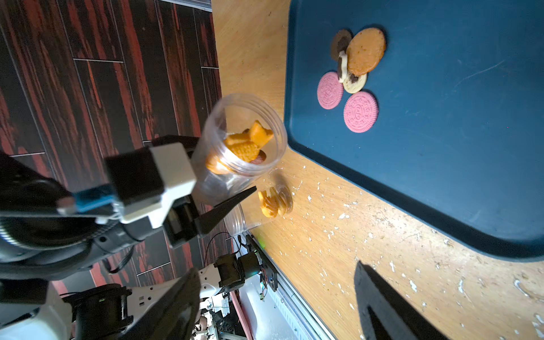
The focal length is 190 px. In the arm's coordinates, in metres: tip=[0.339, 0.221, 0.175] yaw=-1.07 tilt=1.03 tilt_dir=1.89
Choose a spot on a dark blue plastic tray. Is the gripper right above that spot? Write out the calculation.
Dark blue plastic tray: pixel (448, 156)
Going straight down, the gripper lands at: (429, 197)
Offset right in the picture ≈ 0.006 m
Offset up in the picture ≈ 0.038 m
Picture right, in the arm's axes = (cos(yaw), sin(yaw)) = (cos(-1.07), sin(-1.07)) = (0.480, -0.877)
Picture up, in the arm's axes = (-sin(yaw), cos(yaw)) = (0.877, 0.480)
Move = offset right × picture right + offset up × picture up = 0.006 × (0.480, -0.877) + 0.038 × (0.877, 0.480) = (0.036, 0.013) m
New position = tip + move = (0.339, 0.221) + (0.036, 0.013) = (0.375, 0.234) m
Length of the move = √(0.036² + 0.013²) = 0.038 m
Lined up (within 0.02 m)? 0.038 ≥ 0.02, so no
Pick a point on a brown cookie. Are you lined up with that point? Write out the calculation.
Brown cookie: pixel (342, 38)
Going straight down, the gripper lands at: (429, 197)
Offset right in the picture ≈ -0.113 m
Offset up in the picture ≈ 0.145 m
Picture right, in the arm's axes = (cos(yaw), sin(yaw)) = (cos(-1.07), sin(-1.07)) = (0.480, -0.877)
Picture up, in the arm's axes = (-sin(yaw), cos(yaw)) = (0.877, 0.480)
Move = offset right × picture right + offset up × picture up = -0.113 × (0.480, -0.877) + 0.145 × (0.877, 0.480) = (0.073, 0.169) m
New position = tip + move = (0.339, 0.221) + (0.073, 0.169) = (0.412, 0.390) m
Length of the move = √(0.073² + 0.169²) = 0.184 m
Lined up (within 0.02 m)? 0.184 ≥ 0.02, so no
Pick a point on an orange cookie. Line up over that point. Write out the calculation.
Orange cookie: pixel (365, 50)
Going straight down, the gripper lands at: (429, 197)
Offset right in the picture ≈ -0.079 m
Offset up in the picture ≈ 0.126 m
Picture right, in the arm's axes = (cos(yaw), sin(yaw)) = (cos(-1.07), sin(-1.07)) = (0.480, -0.877)
Picture up, in the arm's axes = (-sin(yaw), cos(yaw)) = (0.877, 0.480)
Move = offset right × picture right + offset up × picture up = -0.079 × (0.480, -0.877) + 0.126 × (0.877, 0.480) = (0.073, 0.130) m
New position = tip + move = (0.339, 0.221) + (0.073, 0.130) = (0.412, 0.351) m
Length of the move = √(0.073² + 0.130²) = 0.149 m
Lined up before the move (within 0.02 m)? 0.149 ≥ 0.02, so no
